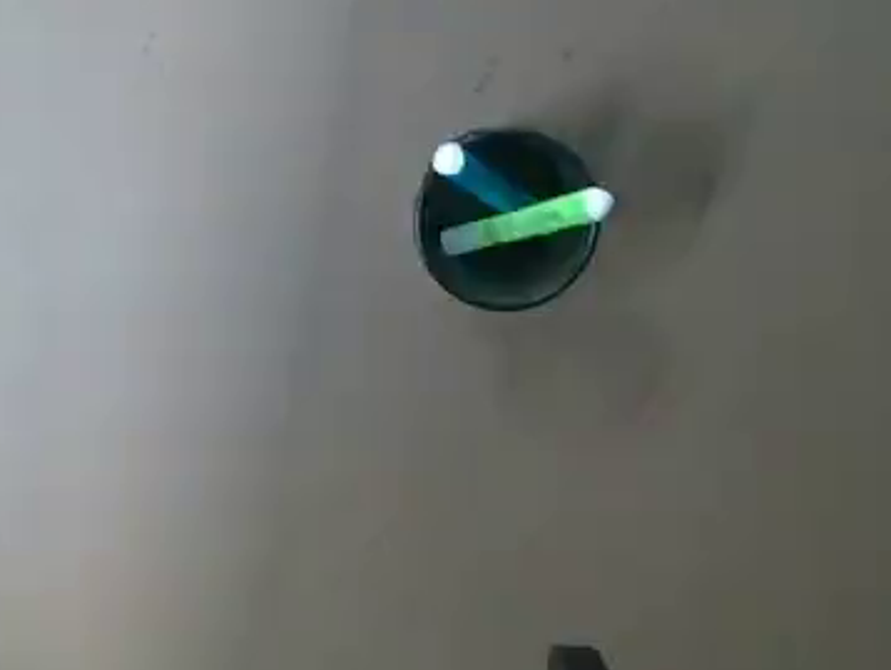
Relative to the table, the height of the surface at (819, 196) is 0cm.
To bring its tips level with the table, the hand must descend 43cm.
